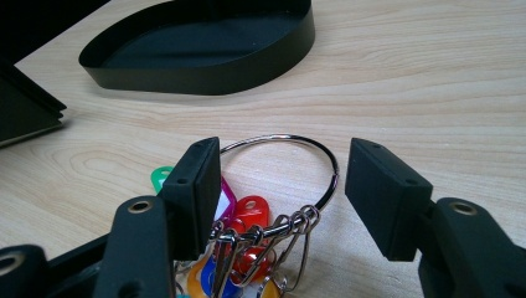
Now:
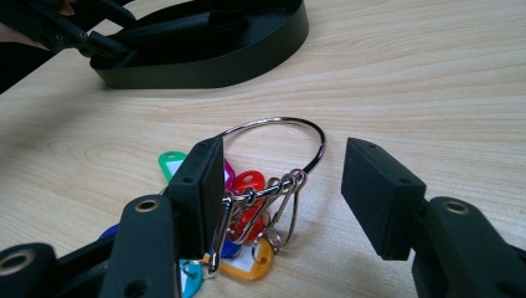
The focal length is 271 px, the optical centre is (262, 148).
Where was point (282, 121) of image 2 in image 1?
[287, 138]
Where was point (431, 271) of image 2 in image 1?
on the gripper
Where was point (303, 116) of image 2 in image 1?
[310, 134]
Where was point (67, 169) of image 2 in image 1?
[50, 178]
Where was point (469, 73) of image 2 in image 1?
[491, 98]
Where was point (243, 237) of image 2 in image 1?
[247, 280]
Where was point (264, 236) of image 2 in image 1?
[271, 280]
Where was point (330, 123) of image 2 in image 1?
[340, 145]
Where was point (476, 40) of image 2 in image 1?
[497, 60]
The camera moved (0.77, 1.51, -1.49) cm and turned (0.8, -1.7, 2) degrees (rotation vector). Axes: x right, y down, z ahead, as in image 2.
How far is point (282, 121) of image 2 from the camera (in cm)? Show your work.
Same point in image 1: (287, 138)
Lens distortion: small
With the camera's turn undone = (287, 138) rotated by (-0.8, 1.7, -2) degrees = (295, 141)
Parallax in y = 141 - 121 = 20 px
Pixels from centre = 141 - 148 = -7 px
Depth = (focal length * move down - pixels from centre * move ahead) / parallax = (271 * 1.51 - (-7) * (-1.49)) / 20 = (409.21 - 10.43) / 20 = 398.78 / 20 = 19.9 cm
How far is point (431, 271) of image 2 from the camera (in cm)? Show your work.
Same point in image 1: it moves with the camera, so can't triangulate
Depth: about 6.5 cm
